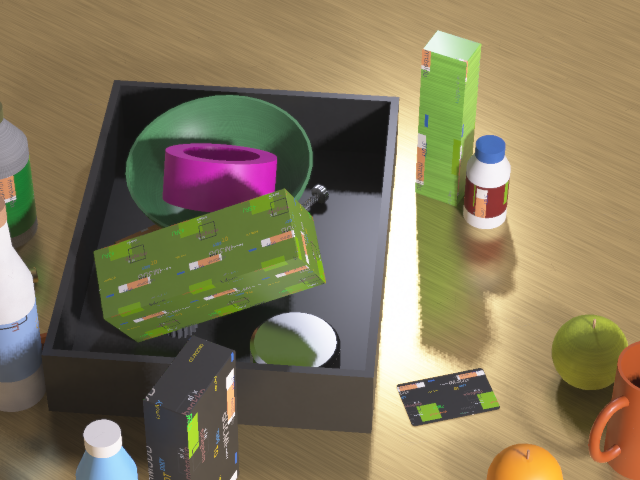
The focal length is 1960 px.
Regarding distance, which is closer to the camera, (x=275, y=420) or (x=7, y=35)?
(x=275, y=420)

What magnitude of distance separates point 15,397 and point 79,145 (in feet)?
1.254

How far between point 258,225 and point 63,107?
438mm

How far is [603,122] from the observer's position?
83.67 inches

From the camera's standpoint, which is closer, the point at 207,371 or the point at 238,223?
the point at 207,371

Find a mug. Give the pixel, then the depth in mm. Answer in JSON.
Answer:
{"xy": [621, 419], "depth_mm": 1721}

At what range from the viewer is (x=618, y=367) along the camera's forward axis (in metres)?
1.703

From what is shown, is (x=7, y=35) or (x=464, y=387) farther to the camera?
(x=7, y=35)

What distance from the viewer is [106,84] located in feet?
7.112

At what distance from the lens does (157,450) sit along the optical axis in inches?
64.66

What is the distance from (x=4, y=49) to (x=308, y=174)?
48.2cm

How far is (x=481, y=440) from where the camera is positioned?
5.874ft

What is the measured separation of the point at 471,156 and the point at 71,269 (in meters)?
0.423

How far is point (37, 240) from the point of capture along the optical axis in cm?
198.2

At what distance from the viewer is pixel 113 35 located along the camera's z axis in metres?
2.233

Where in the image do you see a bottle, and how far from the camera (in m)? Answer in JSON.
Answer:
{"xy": [487, 184], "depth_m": 1.958}

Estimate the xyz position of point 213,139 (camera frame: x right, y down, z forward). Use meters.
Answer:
(-0.109, -0.103, 2.002)

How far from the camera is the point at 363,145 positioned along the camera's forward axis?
2074mm

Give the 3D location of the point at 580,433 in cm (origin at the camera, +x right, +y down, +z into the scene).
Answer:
(23.9, 17.8, 179.7)
